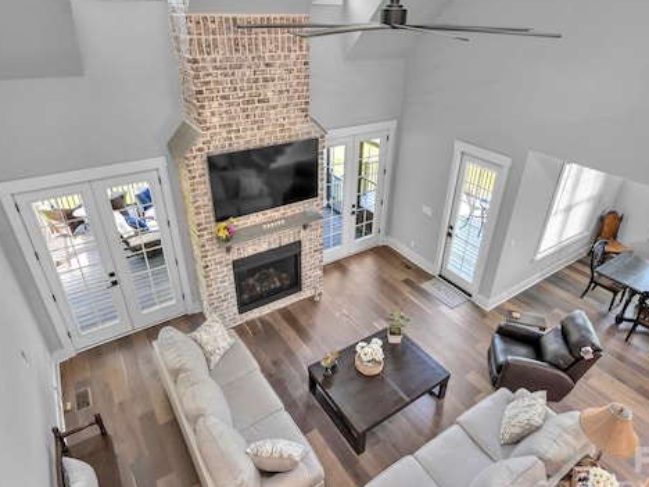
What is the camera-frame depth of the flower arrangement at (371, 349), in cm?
440.8
